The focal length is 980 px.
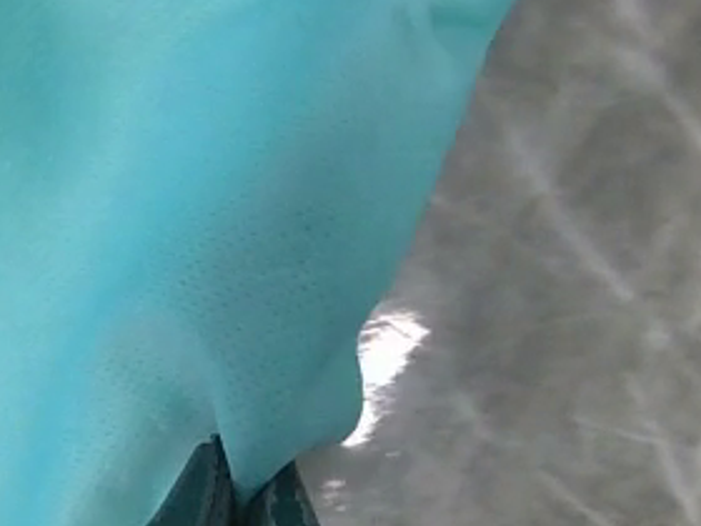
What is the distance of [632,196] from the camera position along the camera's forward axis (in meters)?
0.18

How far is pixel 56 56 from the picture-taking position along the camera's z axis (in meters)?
0.16

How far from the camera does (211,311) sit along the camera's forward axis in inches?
5.79

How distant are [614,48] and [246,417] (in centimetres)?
9.4

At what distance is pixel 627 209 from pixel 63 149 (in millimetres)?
101

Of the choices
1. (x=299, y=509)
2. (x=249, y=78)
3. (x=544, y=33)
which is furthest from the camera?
(x=544, y=33)

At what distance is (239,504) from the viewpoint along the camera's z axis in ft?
0.39

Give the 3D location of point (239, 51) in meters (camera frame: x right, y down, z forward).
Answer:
(-0.018, -0.034, 0.160)

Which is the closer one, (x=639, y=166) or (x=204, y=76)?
(x=204, y=76)

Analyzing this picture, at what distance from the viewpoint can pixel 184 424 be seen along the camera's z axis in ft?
0.50

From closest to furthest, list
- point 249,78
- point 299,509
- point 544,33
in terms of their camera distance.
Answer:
point 299,509
point 249,78
point 544,33

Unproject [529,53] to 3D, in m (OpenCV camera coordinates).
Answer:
(0.031, -0.036, 0.179)

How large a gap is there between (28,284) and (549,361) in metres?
0.10

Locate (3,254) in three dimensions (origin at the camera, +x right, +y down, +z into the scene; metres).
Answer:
(-0.060, -0.001, 0.167)

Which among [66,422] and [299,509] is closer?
[299,509]

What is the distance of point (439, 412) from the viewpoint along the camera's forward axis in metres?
0.18

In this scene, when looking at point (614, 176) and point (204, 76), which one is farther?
point (614, 176)

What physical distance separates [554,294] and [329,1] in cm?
6.8

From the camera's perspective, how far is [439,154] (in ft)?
0.58

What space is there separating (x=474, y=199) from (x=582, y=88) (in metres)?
0.03

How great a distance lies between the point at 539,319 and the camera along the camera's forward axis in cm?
18.5

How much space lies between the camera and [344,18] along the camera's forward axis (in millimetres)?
160
